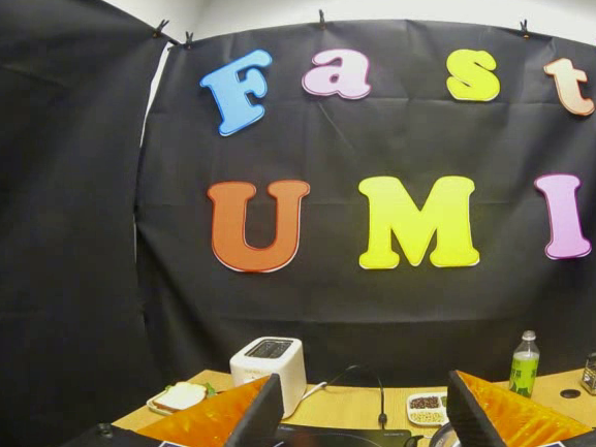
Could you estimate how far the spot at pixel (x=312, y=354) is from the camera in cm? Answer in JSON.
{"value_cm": 84.4}
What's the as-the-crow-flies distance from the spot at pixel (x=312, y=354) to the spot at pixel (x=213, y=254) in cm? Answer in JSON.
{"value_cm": 43.0}
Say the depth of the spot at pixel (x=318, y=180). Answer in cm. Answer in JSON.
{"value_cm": 93.6}
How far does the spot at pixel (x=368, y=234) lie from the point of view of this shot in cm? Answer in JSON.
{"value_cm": 87.8}
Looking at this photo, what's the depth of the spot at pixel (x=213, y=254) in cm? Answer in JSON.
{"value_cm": 95.6}
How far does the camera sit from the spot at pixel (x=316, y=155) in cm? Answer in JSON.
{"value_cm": 94.8}
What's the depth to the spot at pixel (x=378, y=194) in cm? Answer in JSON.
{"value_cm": 88.8}
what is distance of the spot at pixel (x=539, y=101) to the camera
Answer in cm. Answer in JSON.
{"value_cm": 77.1}
